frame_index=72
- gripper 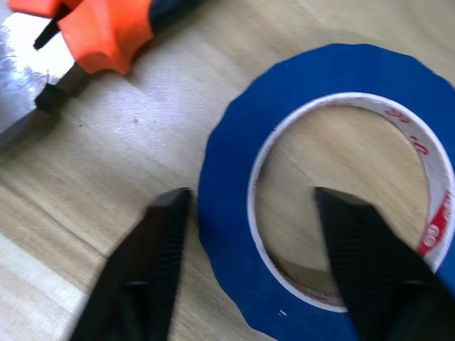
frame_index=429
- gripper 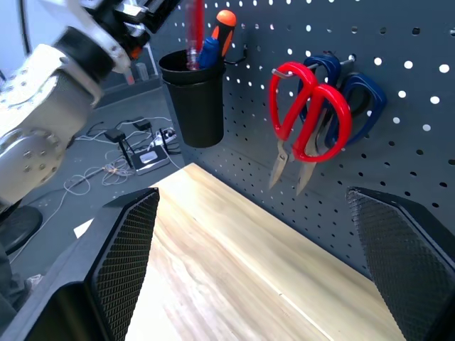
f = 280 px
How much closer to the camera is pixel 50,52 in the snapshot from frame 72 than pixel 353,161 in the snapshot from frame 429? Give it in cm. 20.9 cm
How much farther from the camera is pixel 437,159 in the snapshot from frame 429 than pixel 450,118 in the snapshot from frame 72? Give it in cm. 11.9 cm
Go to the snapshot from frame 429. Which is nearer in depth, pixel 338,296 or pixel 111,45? pixel 111,45
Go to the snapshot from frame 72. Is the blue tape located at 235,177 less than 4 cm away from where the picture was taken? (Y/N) N
